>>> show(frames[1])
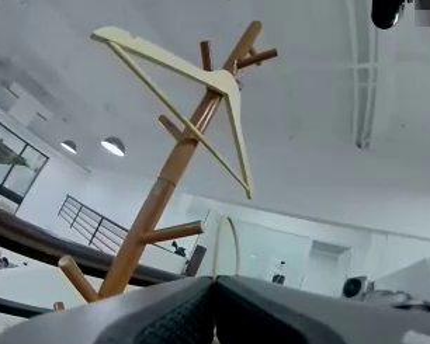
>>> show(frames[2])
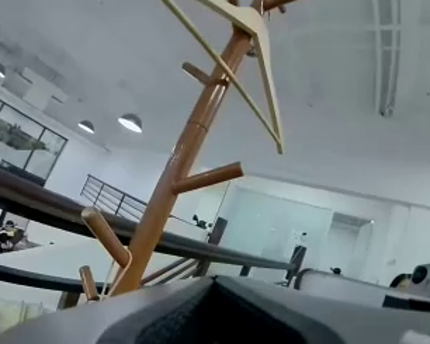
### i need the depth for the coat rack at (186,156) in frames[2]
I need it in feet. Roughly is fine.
About 1 foot

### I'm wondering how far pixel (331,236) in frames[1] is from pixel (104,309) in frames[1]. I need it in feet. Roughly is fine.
About 17 feet

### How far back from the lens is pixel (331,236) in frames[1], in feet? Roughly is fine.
About 14 feet

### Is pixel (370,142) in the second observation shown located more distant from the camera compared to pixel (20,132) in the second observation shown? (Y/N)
N

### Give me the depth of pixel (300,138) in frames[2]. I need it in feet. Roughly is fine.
About 11 feet

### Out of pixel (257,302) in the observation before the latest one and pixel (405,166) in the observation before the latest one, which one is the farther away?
Pixel (405,166) in the observation before the latest one

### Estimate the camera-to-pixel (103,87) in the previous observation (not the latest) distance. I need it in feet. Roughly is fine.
About 13 feet

